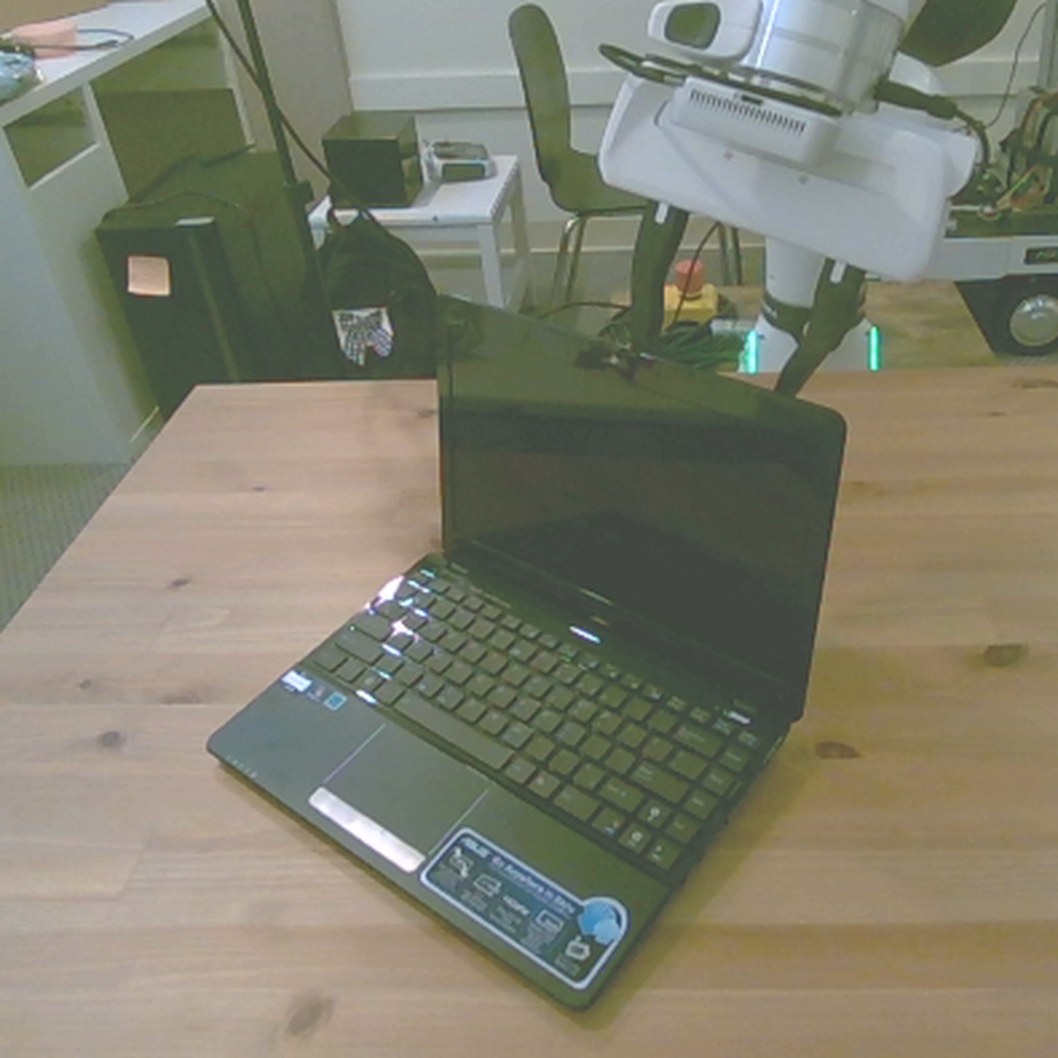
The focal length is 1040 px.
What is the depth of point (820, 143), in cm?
55.3
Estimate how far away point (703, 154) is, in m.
0.576
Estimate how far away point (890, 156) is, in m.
0.538
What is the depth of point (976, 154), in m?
0.536
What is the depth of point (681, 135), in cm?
58.0
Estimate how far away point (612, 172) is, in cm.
59.9
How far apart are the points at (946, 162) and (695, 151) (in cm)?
13.7
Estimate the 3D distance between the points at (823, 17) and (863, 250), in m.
0.117
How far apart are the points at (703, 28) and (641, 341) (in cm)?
17.4
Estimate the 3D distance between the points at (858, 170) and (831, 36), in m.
0.068
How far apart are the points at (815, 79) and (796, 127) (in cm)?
3.3
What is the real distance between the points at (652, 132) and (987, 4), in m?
0.210
